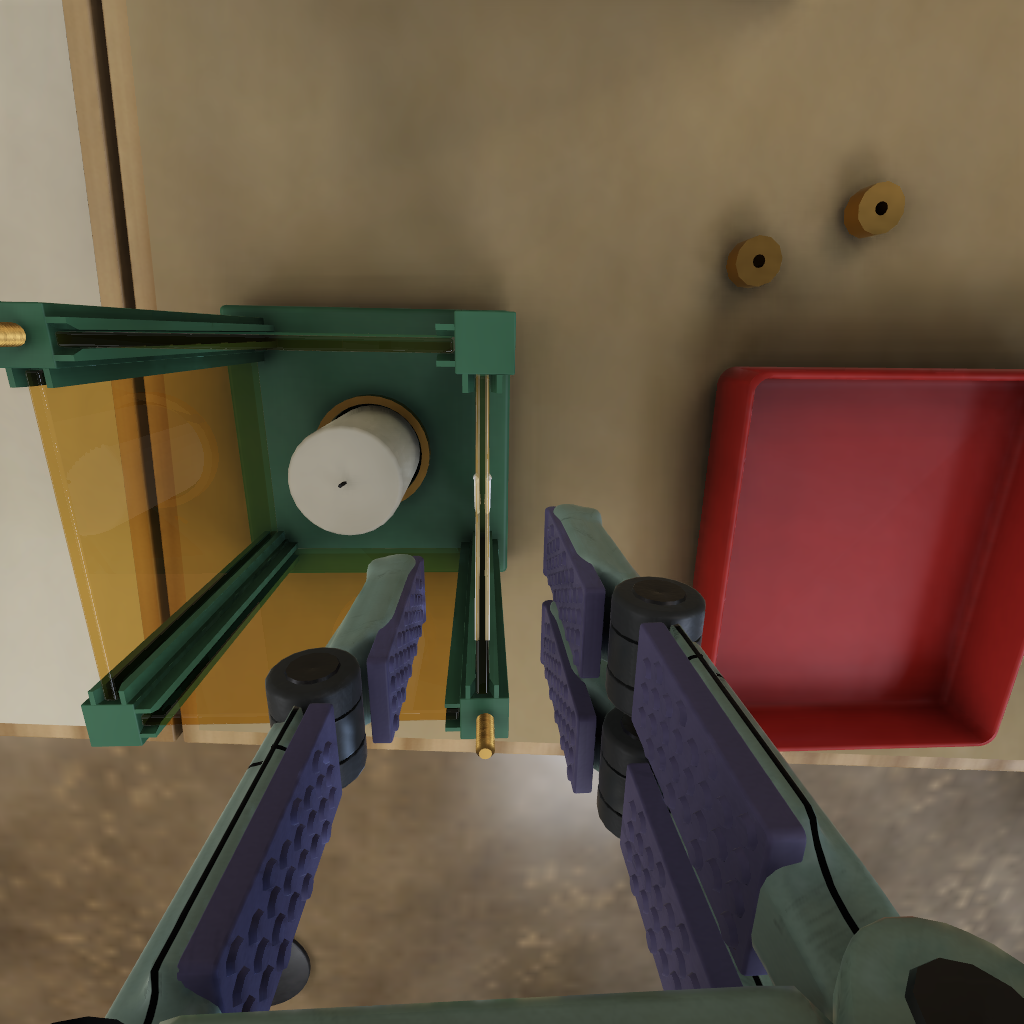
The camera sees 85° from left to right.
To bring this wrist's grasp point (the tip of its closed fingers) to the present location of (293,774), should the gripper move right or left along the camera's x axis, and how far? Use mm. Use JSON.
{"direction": "left", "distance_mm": 22}

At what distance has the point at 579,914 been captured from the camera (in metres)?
1.63

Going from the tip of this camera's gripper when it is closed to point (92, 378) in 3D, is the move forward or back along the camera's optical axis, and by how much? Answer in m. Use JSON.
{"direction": "forward", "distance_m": 0.035}

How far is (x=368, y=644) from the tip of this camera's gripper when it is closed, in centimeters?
3.2

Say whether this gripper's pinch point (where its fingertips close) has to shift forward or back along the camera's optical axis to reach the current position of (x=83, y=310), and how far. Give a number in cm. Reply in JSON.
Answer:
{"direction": "forward", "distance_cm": 2.9}

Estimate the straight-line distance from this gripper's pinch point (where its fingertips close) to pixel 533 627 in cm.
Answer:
25.1

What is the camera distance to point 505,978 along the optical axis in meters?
1.70

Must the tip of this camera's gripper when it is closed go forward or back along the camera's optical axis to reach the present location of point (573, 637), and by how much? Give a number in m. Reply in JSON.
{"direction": "back", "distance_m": 0.025}

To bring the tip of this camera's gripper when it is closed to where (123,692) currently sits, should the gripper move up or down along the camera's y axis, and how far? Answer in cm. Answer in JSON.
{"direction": "down", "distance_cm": 3.3}

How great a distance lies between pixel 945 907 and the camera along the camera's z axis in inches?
67.03

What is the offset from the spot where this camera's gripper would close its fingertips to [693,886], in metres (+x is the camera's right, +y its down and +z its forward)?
(0.030, 0.023, -0.057)

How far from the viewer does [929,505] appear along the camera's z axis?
35.6cm

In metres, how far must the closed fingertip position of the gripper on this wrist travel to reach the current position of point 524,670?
0.27

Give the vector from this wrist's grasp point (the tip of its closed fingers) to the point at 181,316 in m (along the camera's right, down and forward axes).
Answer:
(-0.117, -0.098, 0.080)

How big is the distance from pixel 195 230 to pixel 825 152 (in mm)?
335

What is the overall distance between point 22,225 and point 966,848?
2.37 meters

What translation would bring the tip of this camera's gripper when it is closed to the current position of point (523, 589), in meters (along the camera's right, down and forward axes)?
(0.014, 0.026, 0.236)

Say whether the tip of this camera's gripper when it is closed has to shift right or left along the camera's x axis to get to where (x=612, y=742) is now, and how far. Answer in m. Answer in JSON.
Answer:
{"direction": "right", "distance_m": 0.024}

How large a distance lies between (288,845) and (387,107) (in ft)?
1.06

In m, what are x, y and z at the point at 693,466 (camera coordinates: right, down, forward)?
(0.113, -0.028, 0.344)
